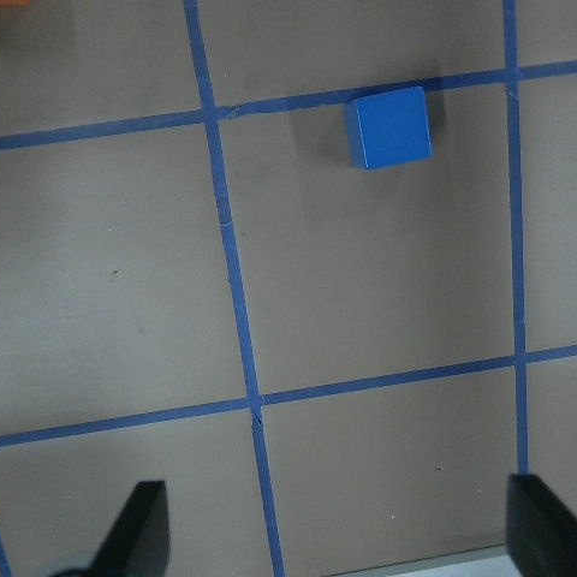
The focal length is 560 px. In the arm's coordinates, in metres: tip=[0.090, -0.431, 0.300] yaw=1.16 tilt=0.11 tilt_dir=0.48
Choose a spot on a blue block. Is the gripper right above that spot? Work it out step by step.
Blue block: at (387, 123)
Where the gripper would land: (277, 296)
Offset right in the picture ≈ 0.079 m
Offset up in the picture ≈ 0.132 m
Picture right, in the arm's axes = (cos(yaw), sin(yaw)) = (cos(1.16), sin(1.16)) = (0.399, 0.917)
Picture up, in the arm's axes = (-sin(yaw), cos(yaw)) = (-0.917, 0.399)
Move = offset right * picture right + offset up * picture up = 0.079 * (0.399, 0.917) + 0.132 * (-0.917, 0.399) = (-0.090, 0.125) m
New position = tip + move = (0.090, -0.431) + (-0.090, 0.125) = (0.000, -0.306) m
Distance to move = sqrt((-0.090)^2 + 0.125^2) = 0.154 m
Lined up (within 0.02 m)? 0.154 >= 0.02, so no
